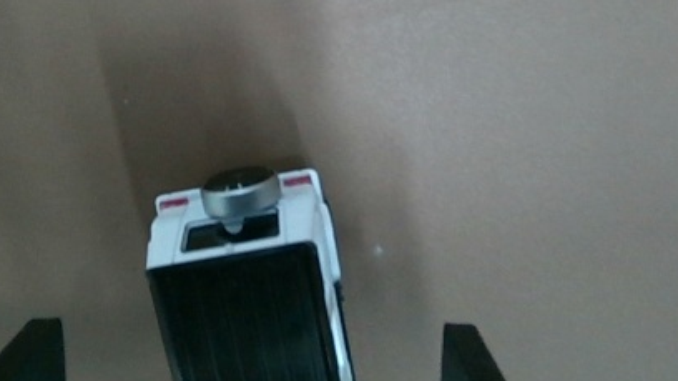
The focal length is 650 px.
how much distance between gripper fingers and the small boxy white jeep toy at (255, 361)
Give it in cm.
0.6 centimeters.
